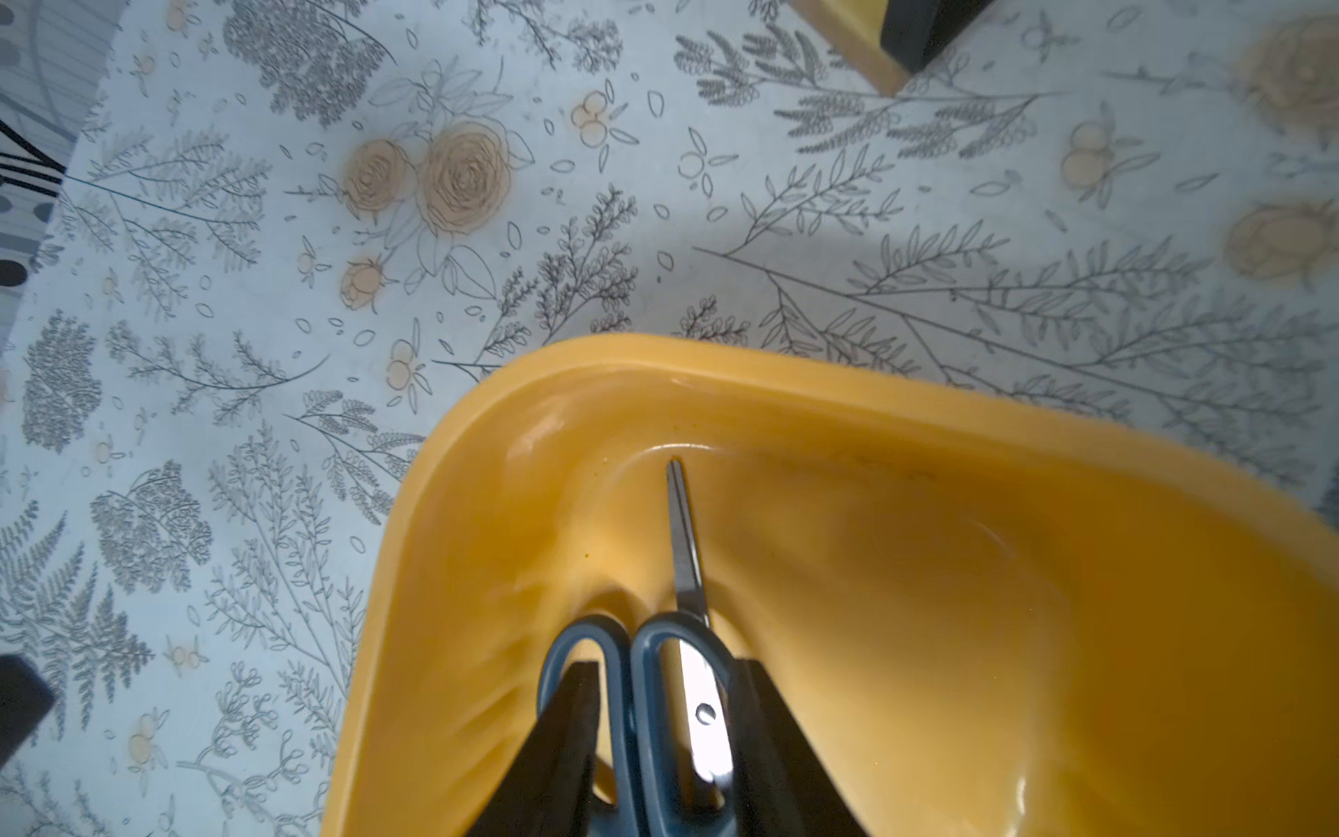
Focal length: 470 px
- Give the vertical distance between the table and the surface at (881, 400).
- 0.065 meters.
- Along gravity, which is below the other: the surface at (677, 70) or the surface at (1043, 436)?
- The surface at (677, 70).
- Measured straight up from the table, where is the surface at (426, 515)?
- 0.064 meters.
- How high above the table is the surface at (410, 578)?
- 0.064 meters.
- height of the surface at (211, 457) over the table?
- 0.000 meters.
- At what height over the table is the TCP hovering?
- 0.049 meters.
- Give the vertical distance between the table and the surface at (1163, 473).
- 0.066 meters.
